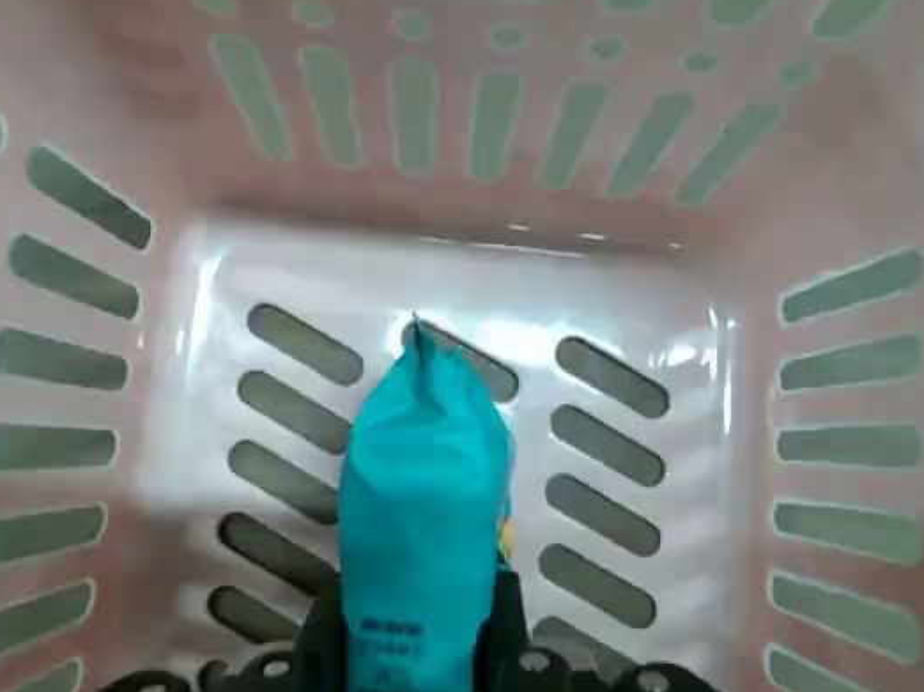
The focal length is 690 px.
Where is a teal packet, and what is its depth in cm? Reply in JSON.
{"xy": [411, 554], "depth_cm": 12.7}
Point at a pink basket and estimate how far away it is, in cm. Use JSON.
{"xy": [277, 252], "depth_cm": 18.2}
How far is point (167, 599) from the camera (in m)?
0.169
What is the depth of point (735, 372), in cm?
18.0
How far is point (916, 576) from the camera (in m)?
0.118
